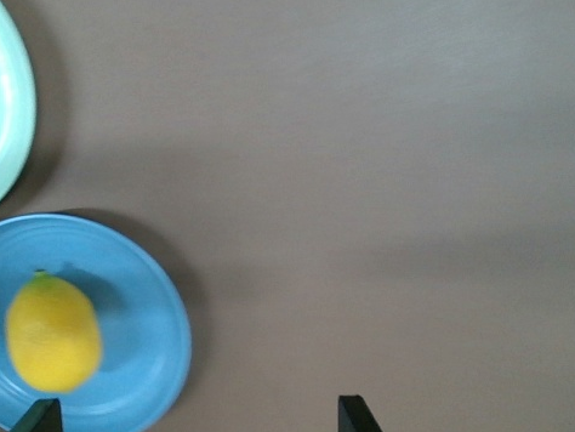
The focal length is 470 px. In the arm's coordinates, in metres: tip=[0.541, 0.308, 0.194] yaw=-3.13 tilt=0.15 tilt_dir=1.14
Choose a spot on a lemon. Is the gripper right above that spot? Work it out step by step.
Lemon: pixel (55, 331)
Spot straight below the gripper: (232, 246)
Gap right in the image: about -0.118 m
Gap up in the image: about -0.044 m
Image right, in the arm's axes = (cos(yaw), sin(yaw)) = (cos(-3.13), sin(-3.13)) = (-1.000, -0.012)
Image up, in the arm's axes = (-sin(yaw), cos(yaw)) = (0.012, -1.000)
Move = gap right * image right + gap up * image up = -0.118 * (-1.000, -0.012) + (-0.044) * (0.012, -1.000) = (0.117, 0.045) m
New position = tip + move = (0.541, 0.308) + (0.117, 0.045) = (0.658, 0.353) m
Length of the move = sqrt(0.117^2 + 0.045^2) = 0.125 m
Lined up (within 0.02 m)? 0.125 >= 0.02, so no
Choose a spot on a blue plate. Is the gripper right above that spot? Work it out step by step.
Blue plate: pixel (138, 340)
Spot straight below the gripper: (232, 246)
Gap right in the image: about -0.073 m
Gap up in the image: about -0.072 m
Image right, in the arm's axes = (cos(yaw), sin(yaw)) = (cos(-3.13), sin(-3.13)) = (-1.000, -0.012)
Image up, in the arm's axes = (-sin(yaw), cos(yaw)) = (0.012, -1.000)
Move = gap right * image right + gap up * image up = -0.073 * (-1.000, -0.012) + (-0.072) * (0.012, -1.000) = (0.072, 0.073) m
New position = tip + move = (0.541, 0.308) + (0.072, 0.073) = (0.613, 0.381) m
Length of the move = sqrt(0.072^2 + 0.073^2) = 0.103 m
Lined up (within 0.02 m)? 0.103 >= 0.02, so no
